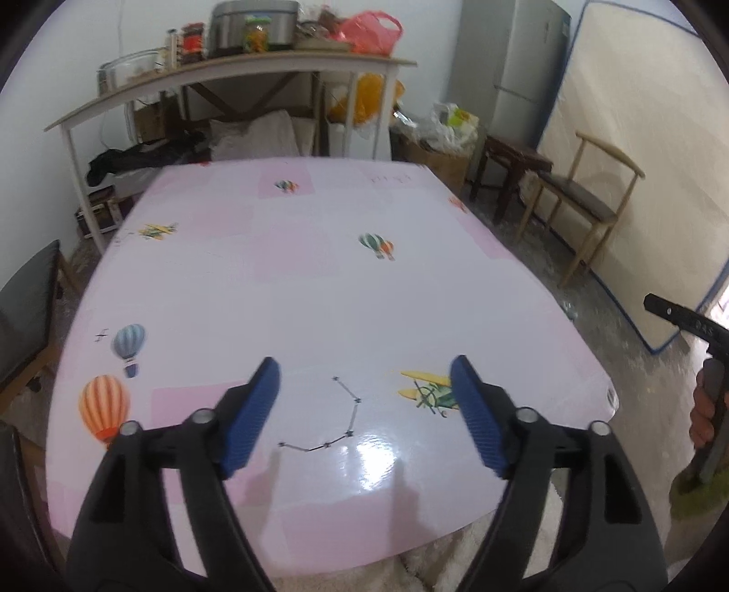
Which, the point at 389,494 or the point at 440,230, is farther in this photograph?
the point at 440,230

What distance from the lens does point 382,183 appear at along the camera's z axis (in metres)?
0.476

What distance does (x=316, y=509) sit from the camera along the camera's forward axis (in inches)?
5.28

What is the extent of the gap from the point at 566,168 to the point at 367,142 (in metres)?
1.250

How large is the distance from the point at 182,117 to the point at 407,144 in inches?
58.32

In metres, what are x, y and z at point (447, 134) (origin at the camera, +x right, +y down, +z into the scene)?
(0.457, -0.871, 1.350)

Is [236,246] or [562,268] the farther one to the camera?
[562,268]

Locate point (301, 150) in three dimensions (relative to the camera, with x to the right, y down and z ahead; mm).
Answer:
(-316, -682, 1224)

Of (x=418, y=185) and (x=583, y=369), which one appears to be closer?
(x=583, y=369)

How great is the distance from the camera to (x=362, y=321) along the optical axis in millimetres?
251

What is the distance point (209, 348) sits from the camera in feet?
0.684

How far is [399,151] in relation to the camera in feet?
5.255

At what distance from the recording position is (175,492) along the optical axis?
0.389 ft

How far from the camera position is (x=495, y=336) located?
0.830ft

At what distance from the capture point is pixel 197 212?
36.0cm

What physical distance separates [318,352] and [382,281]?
0.107 meters

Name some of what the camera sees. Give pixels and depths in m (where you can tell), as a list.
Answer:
- cluttered shelf table [228,66]
- tabletop [318,296]: 0.266 m
- wooden chair [588,200]: 0.929 m

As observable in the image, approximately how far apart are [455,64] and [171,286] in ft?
7.546
